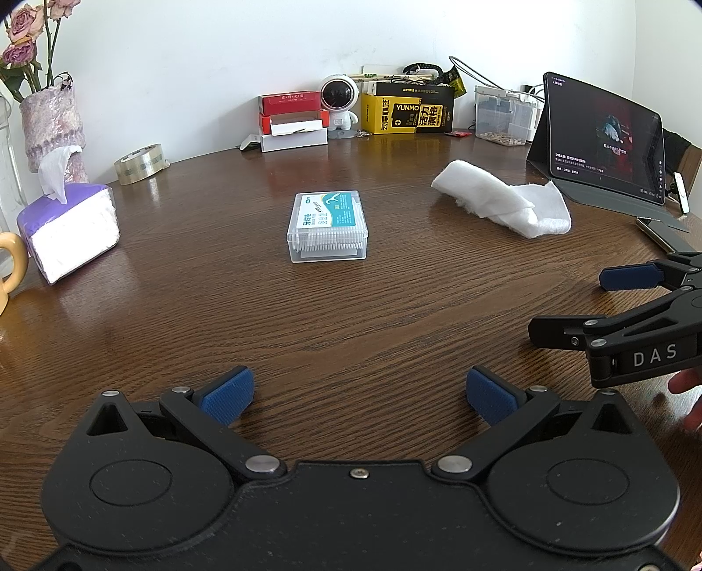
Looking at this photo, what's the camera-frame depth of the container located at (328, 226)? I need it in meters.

Its depth is about 0.217 m.

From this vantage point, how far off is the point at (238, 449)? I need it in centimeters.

Looks like 6.5 cm.

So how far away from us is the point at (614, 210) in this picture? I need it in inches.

The depth is 13.2 in.

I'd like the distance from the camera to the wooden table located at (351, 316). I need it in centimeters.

About 18.4 cm from the camera.

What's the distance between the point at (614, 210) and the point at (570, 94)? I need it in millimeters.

They're about 204 mm apart.

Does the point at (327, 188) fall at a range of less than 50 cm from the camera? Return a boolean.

true

